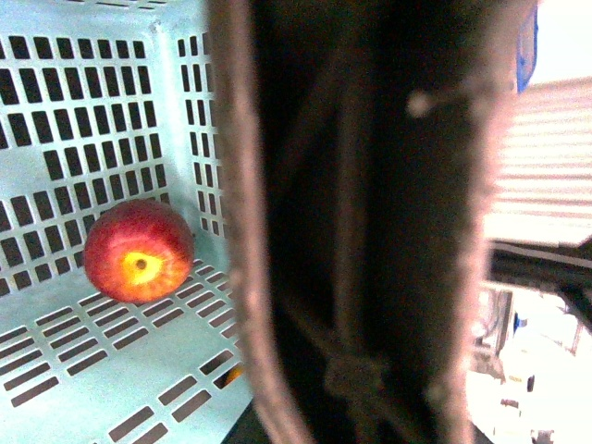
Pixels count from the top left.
The spot at (x=67, y=368) is how far from the camera (centimeters)? Round it. around 23 centimeters
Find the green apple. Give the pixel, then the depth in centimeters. I can't find the green apple in this picture.
At what distance from the camera does the spot at (x=109, y=283) appear (centimeters)? Round it. around 23 centimeters
Looking at this photo, what's the depth of the slotted basket at (x=92, y=92) (centimeters)? Round it. around 26 centimeters
At which pixel can you see an apple, and how far away, in centimeters? (x=139, y=252), 23 centimeters
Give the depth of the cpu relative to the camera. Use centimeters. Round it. The camera can't see the cpu from here.
